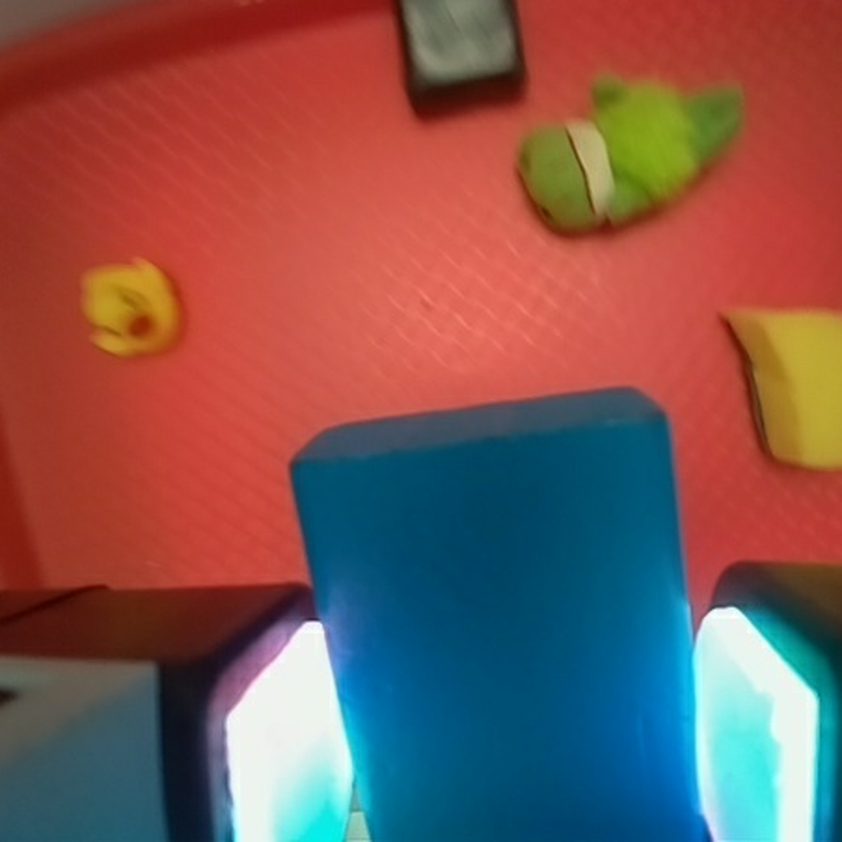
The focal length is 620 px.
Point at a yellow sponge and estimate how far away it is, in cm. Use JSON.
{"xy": [807, 356], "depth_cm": 20.6}
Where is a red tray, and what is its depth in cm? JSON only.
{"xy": [222, 133], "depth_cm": 22.3}
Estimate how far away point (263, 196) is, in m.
0.23
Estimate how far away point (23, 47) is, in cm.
20.6
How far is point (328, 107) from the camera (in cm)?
22.4
